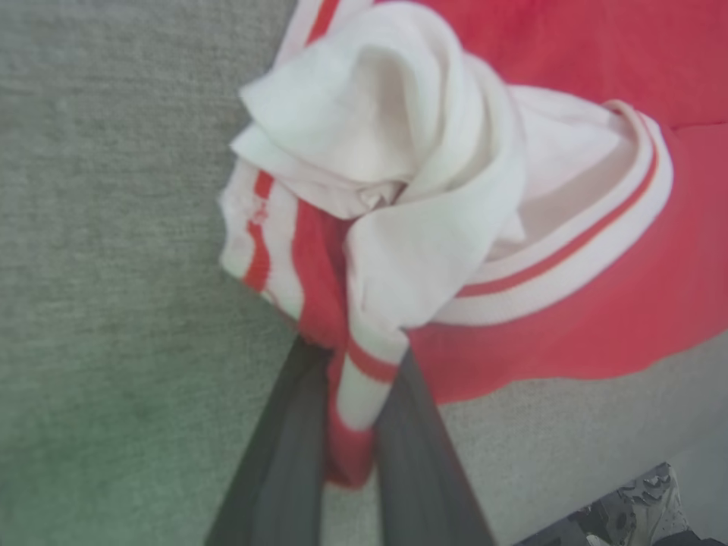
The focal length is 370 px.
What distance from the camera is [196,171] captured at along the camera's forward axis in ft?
0.242

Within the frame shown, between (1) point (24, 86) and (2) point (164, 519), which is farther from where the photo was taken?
(2) point (164, 519)

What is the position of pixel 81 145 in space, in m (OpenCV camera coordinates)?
(-0.052, -0.023, 0.066)

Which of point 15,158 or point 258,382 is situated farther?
point 258,382

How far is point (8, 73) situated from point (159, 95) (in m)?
0.024

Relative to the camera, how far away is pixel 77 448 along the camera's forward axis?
0.076 metres

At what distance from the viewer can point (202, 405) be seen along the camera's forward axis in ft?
0.276

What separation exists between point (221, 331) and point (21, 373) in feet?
0.122

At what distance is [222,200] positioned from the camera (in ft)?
0.247

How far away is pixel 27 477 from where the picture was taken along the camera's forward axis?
74 millimetres

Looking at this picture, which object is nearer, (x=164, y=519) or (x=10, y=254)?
(x=10, y=254)

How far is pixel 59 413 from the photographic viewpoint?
0.073 meters

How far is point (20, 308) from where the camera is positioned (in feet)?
0.221

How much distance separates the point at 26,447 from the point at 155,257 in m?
0.046

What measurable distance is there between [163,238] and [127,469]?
0.172ft

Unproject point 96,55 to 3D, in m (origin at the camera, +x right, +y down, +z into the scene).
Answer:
(-0.049, -0.040, 0.064)

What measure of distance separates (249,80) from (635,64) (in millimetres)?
122

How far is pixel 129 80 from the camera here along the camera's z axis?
0.219 feet

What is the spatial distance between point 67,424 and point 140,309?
2.8cm

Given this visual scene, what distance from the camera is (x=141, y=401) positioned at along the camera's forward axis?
0.079 m

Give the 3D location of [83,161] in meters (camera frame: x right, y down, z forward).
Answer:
(-0.052, -0.021, 0.067)
